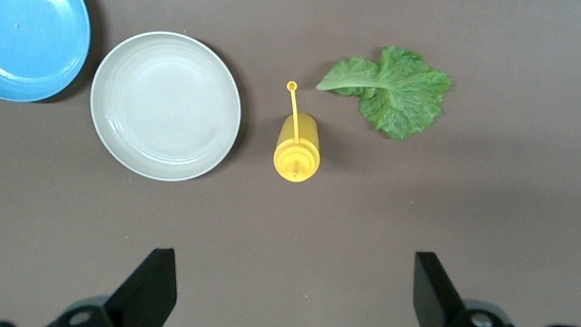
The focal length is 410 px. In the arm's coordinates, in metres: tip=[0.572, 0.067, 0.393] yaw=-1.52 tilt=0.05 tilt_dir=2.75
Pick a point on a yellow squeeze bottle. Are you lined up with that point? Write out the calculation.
Yellow squeeze bottle: pixel (297, 153)
Where the gripper would land: (320, 110)
Offset right in the image ~ -0.020 m
Offset up in the image ~ -0.020 m
Image right, in the arm's axes = (cos(yaw), sin(yaw)) = (cos(-1.52), sin(-1.52)) = (0.051, -0.999)
Image up, in the arm's axes = (-sin(yaw), cos(yaw)) = (0.999, 0.051)
Move = offset right * image right + offset up * image up = -0.020 * (0.051, -0.999) + (-0.020) * (0.999, 0.051) = (-0.021, 0.019) m
Target = tip + move = (0.572, 0.067) + (-0.021, 0.019) = (0.551, 0.086) m
Length of the move = sqrt((-0.021)**2 + 0.019**2) = 0.028 m
Lined up (within 0.02 m)? 0.028 >= 0.02, so no
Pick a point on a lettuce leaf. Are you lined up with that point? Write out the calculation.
Lettuce leaf: pixel (399, 90)
Where the gripper would land: (320, 110)
Offset right in the image ~ 0.103 m
Offset up in the image ~ 0.029 m
Image right, in the arm's axes = (cos(yaw), sin(yaw)) = (cos(-1.52), sin(-1.52)) = (0.051, -0.999)
Image up, in the arm's axes = (-sin(yaw), cos(yaw)) = (0.999, 0.051)
Move = offset right * image right + offset up * image up = 0.103 * (0.051, -0.999) + 0.029 * (0.999, 0.051) = (0.034, -0.101) m
Target = tip + move = (0.572, 0.067) + (0.034, -0.101) = (0.606, -0.034) m
Length of the move = sqrt(0.034**2 + (-0.101)**2) = 0.107 m
Lined up (within 0.02 m)? 0.107 >= 0.02, so no
